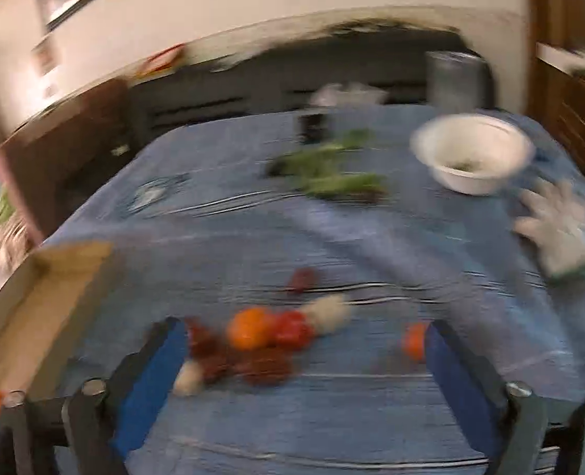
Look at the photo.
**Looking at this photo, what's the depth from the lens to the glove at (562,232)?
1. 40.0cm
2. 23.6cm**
2. 23.6cm

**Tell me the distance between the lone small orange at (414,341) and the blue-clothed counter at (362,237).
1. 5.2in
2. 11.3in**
1. 5.2in

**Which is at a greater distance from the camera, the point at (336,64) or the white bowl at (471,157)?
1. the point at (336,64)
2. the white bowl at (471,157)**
1. the point at (336,64)

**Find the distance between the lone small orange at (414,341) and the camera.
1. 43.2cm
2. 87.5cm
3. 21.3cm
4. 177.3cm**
3. 21.3cm

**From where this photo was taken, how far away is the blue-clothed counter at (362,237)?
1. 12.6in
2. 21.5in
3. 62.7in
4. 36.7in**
1. 12.6in

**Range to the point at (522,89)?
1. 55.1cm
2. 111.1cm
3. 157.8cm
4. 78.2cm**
2. 111.1cm

